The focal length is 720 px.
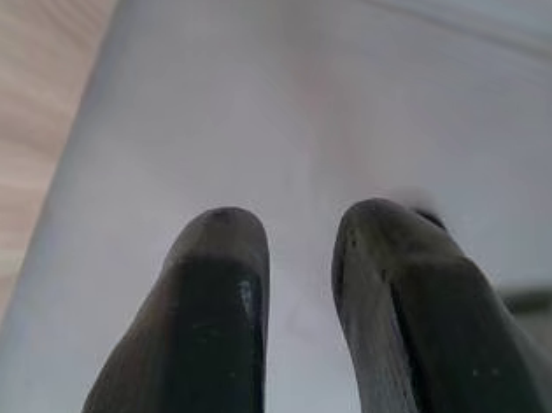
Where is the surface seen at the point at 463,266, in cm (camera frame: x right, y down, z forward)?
(2.0, 0.6, 7.5)

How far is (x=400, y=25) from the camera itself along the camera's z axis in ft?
2.154

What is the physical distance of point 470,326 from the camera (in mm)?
66

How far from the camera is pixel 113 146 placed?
0.697m

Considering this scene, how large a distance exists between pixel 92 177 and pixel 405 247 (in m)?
0.652

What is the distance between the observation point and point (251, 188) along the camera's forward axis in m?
0.681

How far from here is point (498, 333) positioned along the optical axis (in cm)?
6.6

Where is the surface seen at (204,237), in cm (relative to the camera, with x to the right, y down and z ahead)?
(-0.9, 0.4, 8.5)

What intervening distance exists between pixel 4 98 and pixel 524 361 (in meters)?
0.523

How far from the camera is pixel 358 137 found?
666mm

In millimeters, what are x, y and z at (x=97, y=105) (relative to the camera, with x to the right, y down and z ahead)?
(-180, -102, 696)

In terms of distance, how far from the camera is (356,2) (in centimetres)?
66.2

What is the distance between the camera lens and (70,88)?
2.028 feet

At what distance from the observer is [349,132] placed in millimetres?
667
